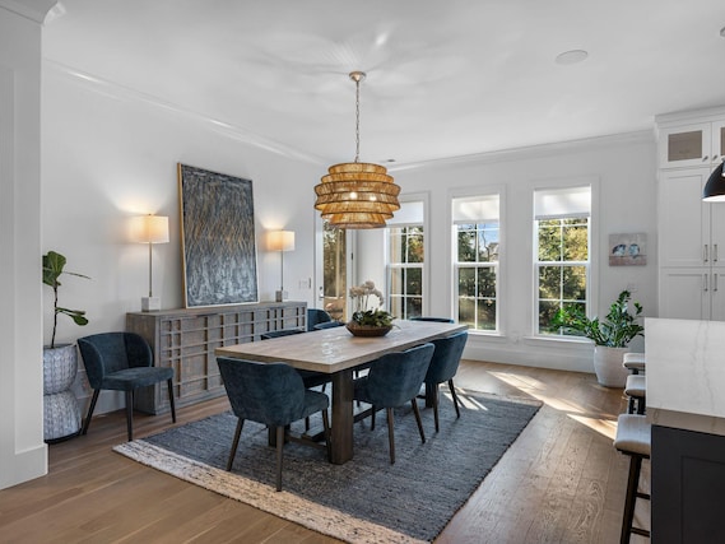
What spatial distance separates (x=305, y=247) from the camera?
21.2 feet

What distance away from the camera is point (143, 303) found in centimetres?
425

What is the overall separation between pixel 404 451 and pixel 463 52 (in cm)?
290

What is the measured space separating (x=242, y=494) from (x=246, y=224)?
337 centimetres

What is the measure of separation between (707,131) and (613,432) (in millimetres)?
3175

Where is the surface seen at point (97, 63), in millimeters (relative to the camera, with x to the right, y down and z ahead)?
(-2089, -1647, 3595)

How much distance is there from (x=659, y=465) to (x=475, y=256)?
535cm

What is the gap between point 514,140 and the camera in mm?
5638

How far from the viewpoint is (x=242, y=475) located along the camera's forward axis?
2.80 metres

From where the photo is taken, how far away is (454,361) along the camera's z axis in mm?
3733

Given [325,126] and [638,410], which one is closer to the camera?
[638,410]

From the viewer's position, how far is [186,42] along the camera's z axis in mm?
3221

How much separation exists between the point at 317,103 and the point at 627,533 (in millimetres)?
4005

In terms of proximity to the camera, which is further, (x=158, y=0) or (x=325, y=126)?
(x=325, y=126)

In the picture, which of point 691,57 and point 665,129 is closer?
point 691,57

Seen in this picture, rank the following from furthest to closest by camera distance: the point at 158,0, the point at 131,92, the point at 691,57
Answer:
the point at 131,92 → the point at 691,57 → the point at 158,0

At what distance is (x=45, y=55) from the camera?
138 inches

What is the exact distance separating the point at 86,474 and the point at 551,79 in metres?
4.48

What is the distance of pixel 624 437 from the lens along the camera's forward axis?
1805 millimetres

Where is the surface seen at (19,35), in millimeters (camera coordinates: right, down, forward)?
(-2017, -1395, 2685)

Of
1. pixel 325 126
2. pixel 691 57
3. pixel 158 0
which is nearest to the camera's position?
pixel 158 0

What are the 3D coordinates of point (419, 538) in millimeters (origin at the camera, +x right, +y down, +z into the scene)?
(272, 1263, 2160)

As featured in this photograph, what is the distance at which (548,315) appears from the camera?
19.8 feet
